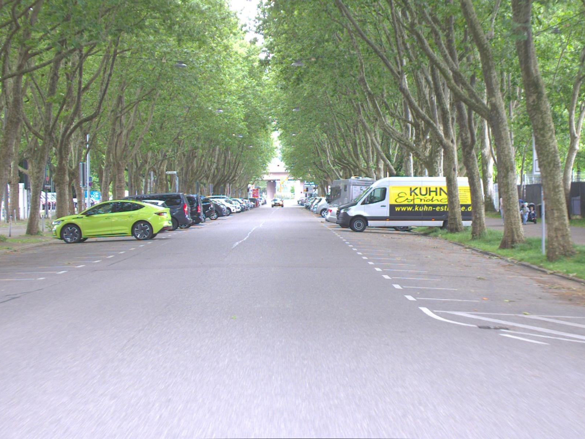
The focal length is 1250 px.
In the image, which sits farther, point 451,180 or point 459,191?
point 451,180

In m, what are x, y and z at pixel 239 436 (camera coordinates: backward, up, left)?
(-8.19, -1.41, 0.35)

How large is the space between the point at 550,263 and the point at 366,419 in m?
24.7

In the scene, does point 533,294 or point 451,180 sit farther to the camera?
point 451,180

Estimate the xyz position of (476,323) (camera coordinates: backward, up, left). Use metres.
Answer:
(-16.54, -1.37, -2.43)

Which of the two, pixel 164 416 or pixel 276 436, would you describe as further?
pixel 164 416

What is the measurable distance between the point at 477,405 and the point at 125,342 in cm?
508

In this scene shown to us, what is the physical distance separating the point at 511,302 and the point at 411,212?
37672mm

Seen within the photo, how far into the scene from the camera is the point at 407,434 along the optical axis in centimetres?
829

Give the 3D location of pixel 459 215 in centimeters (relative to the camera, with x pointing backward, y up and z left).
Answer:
(-5426, 16, -725)

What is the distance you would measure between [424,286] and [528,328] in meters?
7.43

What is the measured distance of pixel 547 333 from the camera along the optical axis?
15.7 meters

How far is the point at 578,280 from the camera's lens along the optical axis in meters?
28.1

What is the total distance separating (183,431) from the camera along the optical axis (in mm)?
8286

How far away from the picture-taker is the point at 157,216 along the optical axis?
48.4 metres

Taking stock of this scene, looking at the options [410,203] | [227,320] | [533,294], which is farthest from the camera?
[410,203]

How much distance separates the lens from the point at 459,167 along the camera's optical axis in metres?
54.2

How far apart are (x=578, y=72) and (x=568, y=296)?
174 feet

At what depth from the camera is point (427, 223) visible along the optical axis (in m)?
58.2

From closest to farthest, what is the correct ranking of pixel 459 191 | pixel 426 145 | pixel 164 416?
pixel 164 416 < pixel 459 191 < pixel 426 145

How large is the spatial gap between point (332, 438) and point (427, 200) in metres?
50.4

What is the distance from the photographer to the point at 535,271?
1214 inches

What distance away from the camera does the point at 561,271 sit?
99.8 feet
